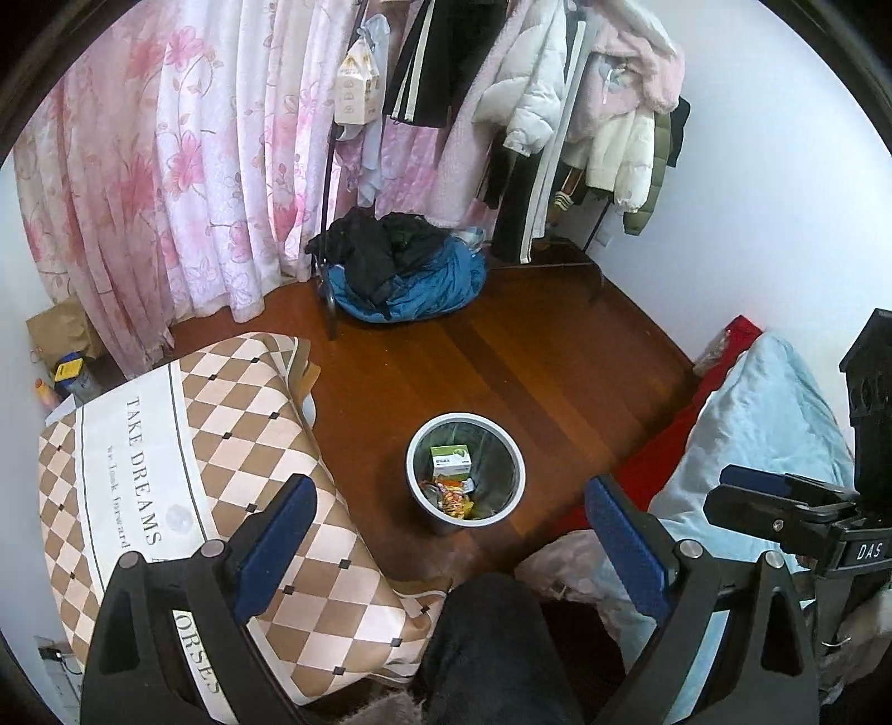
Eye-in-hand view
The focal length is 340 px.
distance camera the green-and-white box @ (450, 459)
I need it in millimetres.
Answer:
761 millimetres
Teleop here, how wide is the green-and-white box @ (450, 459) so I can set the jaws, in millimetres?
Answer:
86 millimetres
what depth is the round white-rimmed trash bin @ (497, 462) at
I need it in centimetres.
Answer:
77.3 centimetres
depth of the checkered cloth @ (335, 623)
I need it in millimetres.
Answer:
318 millimetres
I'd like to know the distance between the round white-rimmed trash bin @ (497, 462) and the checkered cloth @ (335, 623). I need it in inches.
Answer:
20.8 inches
